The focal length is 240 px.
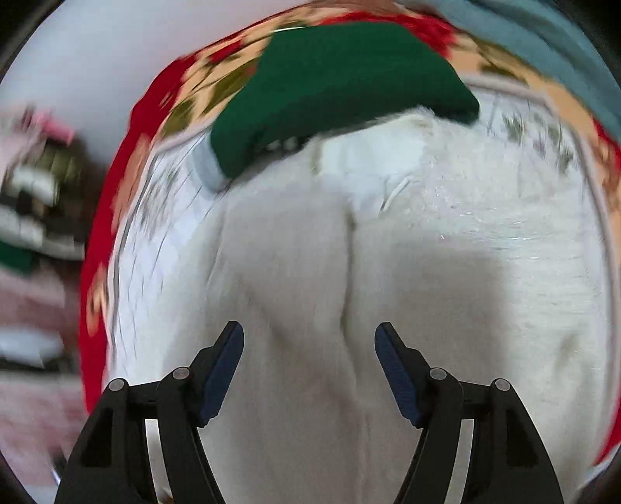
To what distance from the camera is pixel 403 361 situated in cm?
7.7

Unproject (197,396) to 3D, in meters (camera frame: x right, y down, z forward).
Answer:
(-0.034, 0.041, 0.059)

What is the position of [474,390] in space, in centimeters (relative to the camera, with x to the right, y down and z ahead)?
(5.8, 4.4, 5.8)

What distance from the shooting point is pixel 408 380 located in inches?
2.68

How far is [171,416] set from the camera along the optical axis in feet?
0.158

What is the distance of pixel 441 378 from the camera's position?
65 mm

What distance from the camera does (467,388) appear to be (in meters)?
0.061

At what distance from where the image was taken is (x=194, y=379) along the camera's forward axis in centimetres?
6.5

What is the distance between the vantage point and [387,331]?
9.5 centimetres

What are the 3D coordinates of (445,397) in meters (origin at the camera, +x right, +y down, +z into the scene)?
(0.043, 0.042, 0.056)

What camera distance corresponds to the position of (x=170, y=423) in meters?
0.046

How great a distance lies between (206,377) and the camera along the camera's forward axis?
2.63 inches
